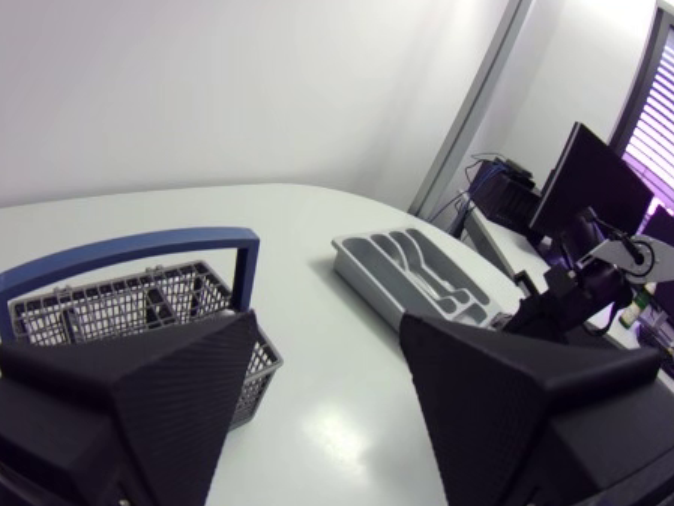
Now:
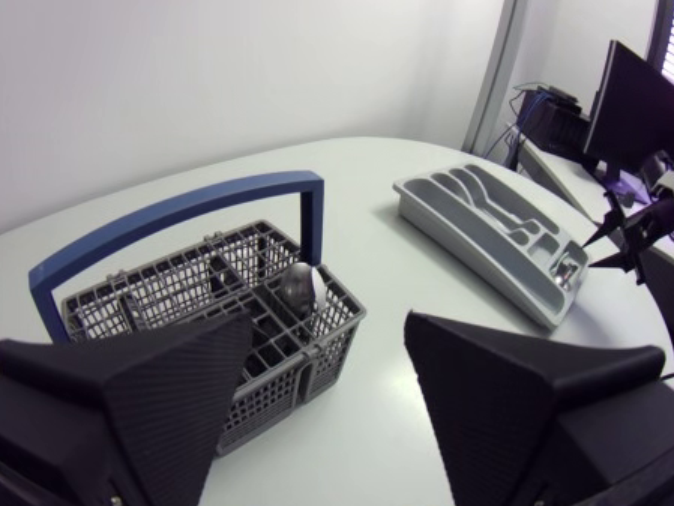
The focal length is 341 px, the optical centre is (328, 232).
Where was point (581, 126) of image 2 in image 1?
[531, 201]
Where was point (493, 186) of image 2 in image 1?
[430, 252]
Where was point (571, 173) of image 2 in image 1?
[514, 245]
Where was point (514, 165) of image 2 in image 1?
[458, 231]
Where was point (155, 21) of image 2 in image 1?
[140, 41]
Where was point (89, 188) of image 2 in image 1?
[46, 190]
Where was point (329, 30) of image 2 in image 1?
[300, 80]
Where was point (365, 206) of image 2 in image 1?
[302, 257]
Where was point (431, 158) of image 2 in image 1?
[375, 217]
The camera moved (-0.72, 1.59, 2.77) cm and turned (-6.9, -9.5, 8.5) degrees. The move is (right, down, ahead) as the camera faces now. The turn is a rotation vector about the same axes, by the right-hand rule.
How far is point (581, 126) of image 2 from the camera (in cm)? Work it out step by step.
In image 1: (531, 201)
Lens distortion: too large to triangulate
Depth by eye ≈ 105.0 cm
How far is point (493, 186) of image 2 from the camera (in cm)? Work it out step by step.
In image 1: (430, 252)
Lens distortion: too large to triangulate
Depth by eye ≈ 69.1 cm
